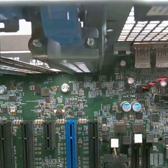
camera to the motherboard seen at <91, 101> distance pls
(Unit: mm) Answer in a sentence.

Judging by eye, the motherboard seen at <91, 101> is 189 mm from the camera.

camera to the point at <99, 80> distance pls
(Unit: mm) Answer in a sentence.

Judging by eye, the point at <99, 80> is 189 mm from the camera.

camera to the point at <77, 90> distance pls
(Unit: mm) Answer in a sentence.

Judging by eye, the point at <77, 90> is 190 mm from the camera.

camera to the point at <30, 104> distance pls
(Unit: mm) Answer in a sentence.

Judging by eye, the point at <30, 104> is 193 mm from the camera.

